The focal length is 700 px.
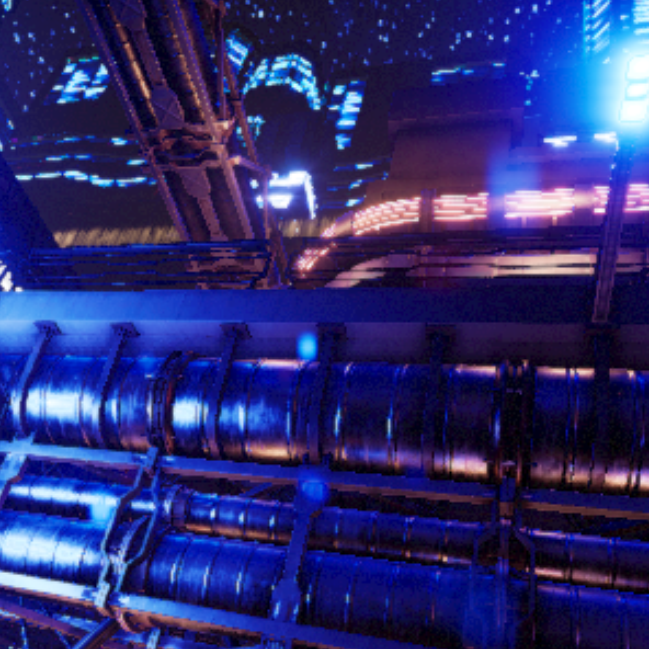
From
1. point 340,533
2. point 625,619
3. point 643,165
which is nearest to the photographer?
point 625,619

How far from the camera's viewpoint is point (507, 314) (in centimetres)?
988

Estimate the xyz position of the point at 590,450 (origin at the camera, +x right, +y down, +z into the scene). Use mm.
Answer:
(3176, 1599, 8995)

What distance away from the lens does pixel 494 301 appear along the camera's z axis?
33.0ft

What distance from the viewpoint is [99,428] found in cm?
1041

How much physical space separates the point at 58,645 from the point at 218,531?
3856 cm

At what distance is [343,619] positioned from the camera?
8.56m

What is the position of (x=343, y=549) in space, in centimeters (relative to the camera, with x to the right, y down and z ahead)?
(25, 333, 1011)

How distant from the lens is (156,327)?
1119cm

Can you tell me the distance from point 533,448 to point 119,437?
19.8ft

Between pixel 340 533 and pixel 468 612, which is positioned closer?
pixel 468 612

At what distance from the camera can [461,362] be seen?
35.1 ft

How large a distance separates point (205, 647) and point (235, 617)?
2203 millimetres

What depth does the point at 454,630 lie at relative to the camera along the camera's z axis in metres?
8.26

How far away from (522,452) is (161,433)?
5.16m

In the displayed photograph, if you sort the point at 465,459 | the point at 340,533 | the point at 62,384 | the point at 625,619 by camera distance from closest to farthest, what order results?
the point at 625,619 < the point at 465,459 < the point at 340,533 < the point at 62,384

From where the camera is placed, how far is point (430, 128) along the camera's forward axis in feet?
79.8

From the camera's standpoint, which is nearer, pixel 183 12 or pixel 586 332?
pixel 586 332

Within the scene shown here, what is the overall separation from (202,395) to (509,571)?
481 cm

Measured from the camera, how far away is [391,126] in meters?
24.6

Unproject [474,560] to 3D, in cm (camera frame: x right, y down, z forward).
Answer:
(177, 287, 849)

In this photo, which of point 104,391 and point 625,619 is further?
point 104,391

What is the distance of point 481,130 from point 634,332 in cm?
1541
